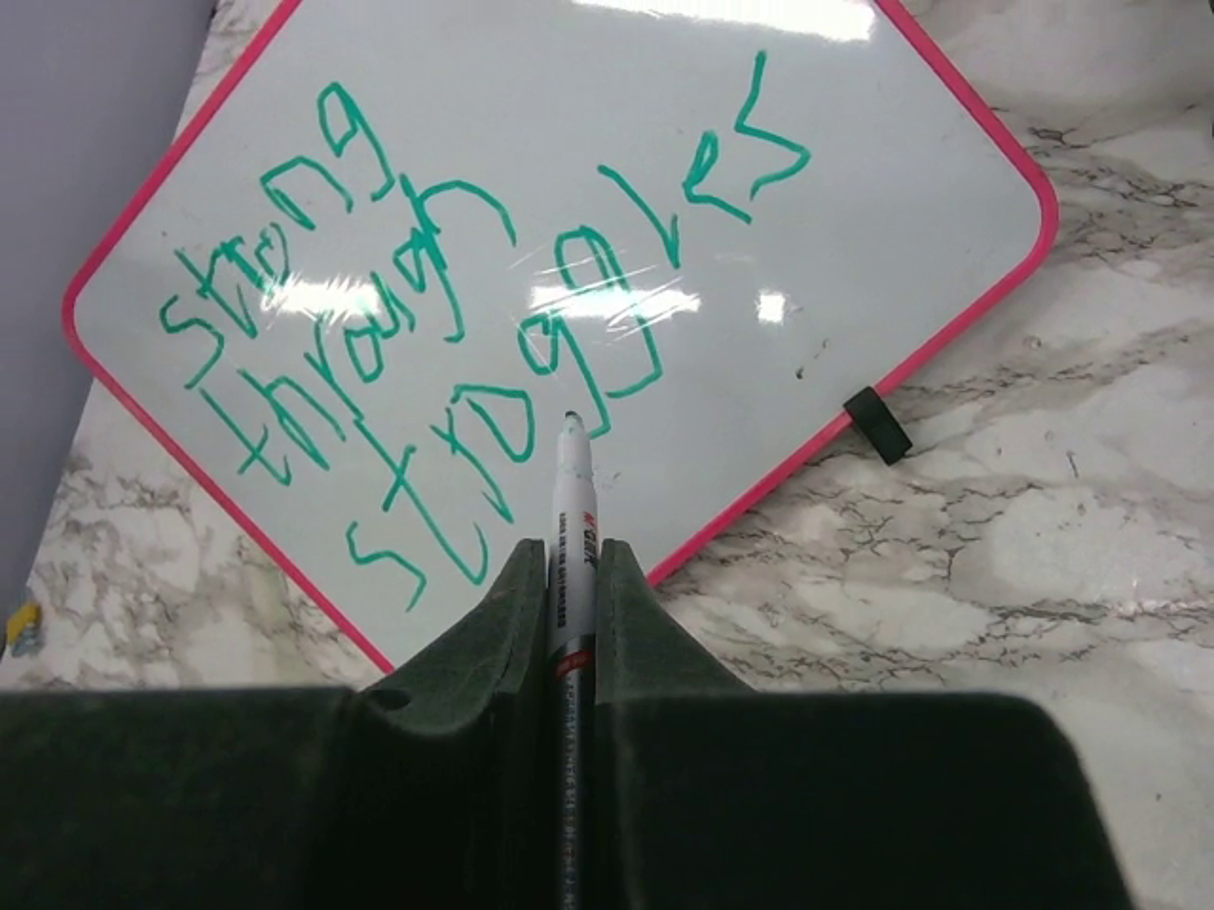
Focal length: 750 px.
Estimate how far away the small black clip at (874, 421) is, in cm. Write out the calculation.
True span ~ 3.2 cm
Opposite edges: (855, 394), (900, 458)
Apparent span = sqrt((900 - 855)**2 + (458 - 394)**2) = 78 px
Depth = focal length * true span / apparent span = 750 * 3.2 / 78 = 30.8 cm
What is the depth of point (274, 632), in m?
0.469
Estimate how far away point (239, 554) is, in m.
0.499
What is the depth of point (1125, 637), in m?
0.268
